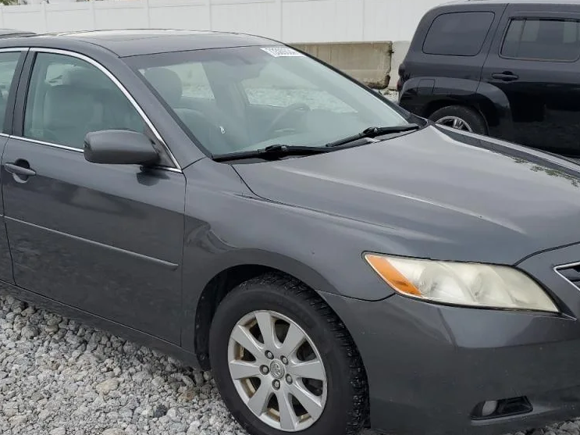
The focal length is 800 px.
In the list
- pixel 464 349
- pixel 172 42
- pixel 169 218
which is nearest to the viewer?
pixel 464 349

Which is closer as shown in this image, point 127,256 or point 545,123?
point 127,256

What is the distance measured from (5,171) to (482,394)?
2.65m

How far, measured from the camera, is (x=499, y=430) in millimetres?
2884

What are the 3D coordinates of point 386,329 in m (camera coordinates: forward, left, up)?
(2.84, -0.34, -0.40)

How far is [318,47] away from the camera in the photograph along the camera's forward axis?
16630 mm

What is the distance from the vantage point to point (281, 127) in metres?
3.83

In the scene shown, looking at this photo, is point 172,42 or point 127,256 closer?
point 127,256

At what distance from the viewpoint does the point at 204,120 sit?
369 centimetres

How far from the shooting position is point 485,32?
8.30 metres

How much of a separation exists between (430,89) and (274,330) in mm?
5741

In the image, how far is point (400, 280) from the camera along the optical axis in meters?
2.84

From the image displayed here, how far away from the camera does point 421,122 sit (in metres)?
4.47

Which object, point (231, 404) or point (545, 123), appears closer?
point (231, 404)

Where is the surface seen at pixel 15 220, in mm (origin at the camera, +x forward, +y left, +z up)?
(4087, 1424, -16)

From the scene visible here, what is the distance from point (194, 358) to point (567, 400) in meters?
1.55

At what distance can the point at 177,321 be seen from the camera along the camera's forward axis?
137 inches

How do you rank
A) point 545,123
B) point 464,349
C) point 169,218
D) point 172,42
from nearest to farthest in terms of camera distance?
point 464,349 → point 169,218 → point 172,42 → point 545,123

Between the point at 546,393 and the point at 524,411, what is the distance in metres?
0.10

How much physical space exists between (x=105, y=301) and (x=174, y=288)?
1.67 feet

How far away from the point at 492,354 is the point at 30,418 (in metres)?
2.18

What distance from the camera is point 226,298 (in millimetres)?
3262

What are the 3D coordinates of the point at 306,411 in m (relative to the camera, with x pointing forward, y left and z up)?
(3.19, -0.07, -0.78)
